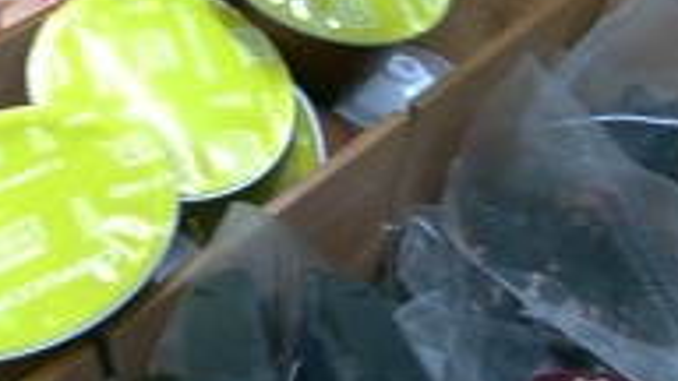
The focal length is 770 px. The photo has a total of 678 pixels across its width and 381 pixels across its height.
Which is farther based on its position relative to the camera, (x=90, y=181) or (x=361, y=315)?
(x=90, y=181)

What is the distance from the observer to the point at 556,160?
0.14 meters

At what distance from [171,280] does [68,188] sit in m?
0.02

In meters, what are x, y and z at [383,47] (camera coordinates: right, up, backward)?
(0.008, 0.029, -0.165)

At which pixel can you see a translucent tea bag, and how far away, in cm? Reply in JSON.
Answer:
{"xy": [256, 238], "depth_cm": 10.1}

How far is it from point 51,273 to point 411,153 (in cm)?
7.4

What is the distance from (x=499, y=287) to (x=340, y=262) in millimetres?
34

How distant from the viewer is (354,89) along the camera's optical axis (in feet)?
0.60

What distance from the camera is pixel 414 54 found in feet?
0.69

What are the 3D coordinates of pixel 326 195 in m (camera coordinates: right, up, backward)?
(-0.003, -0.001, -0.134)

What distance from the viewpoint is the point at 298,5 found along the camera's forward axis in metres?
0.16

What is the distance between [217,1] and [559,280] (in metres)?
0.09

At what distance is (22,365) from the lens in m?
0.10

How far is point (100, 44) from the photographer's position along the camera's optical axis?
0.15 m

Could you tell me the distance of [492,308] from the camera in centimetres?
13.7

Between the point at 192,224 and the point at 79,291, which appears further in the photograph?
the point at 192,224

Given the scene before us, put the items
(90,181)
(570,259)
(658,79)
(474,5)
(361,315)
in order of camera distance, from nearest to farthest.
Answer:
(361,315) → (90,181) → (570,259) → (658,79) → (474,5)

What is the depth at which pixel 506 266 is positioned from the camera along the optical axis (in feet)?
0.45
